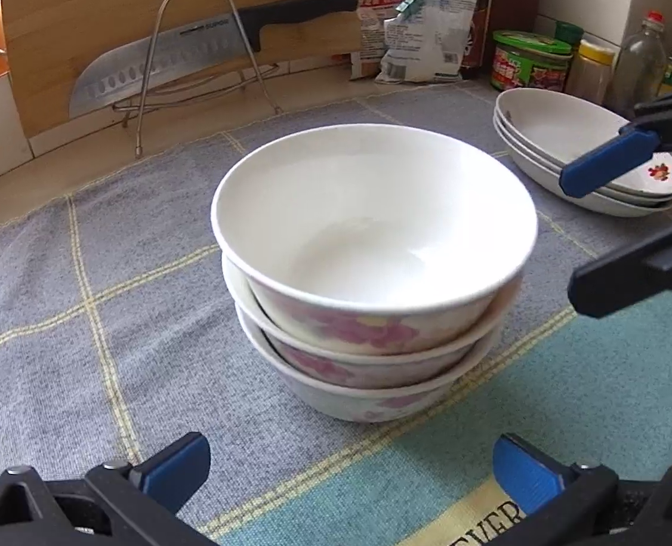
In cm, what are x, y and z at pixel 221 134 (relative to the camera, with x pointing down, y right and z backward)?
(-12.8, -10.4, -38.3)

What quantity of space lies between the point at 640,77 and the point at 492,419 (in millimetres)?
509

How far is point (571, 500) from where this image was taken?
0.231 ft

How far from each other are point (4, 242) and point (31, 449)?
0.642ft

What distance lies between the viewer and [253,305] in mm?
136

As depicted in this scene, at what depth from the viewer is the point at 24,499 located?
68 millimetres

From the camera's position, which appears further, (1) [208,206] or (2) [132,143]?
(2) [132,143]

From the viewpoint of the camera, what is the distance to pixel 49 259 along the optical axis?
26.2 cm

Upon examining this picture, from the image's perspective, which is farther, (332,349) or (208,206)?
(208,206)

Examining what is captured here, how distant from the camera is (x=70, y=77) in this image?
1.006ft

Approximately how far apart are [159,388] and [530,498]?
165mm

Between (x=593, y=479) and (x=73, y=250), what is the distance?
1.023ft

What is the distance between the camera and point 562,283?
0.246m

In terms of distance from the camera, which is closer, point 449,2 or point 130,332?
point 130,332

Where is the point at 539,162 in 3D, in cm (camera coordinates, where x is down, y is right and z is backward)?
(-8.5, 14.7, -29.5)

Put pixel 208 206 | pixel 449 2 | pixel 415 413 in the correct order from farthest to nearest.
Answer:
pixel 449 2 → pixel 208 206 → pixel 415 413

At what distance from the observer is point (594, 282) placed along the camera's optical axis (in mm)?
114

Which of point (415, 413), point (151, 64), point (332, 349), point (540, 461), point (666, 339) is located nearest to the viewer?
point (540, 461)

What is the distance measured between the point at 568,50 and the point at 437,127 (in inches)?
9.29

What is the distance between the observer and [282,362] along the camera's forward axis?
14.3 cm

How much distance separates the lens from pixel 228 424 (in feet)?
0.590

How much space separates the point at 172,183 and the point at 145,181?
0.025 metres

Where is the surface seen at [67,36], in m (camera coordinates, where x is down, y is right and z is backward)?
(-0.214, -0.231, -0.293)
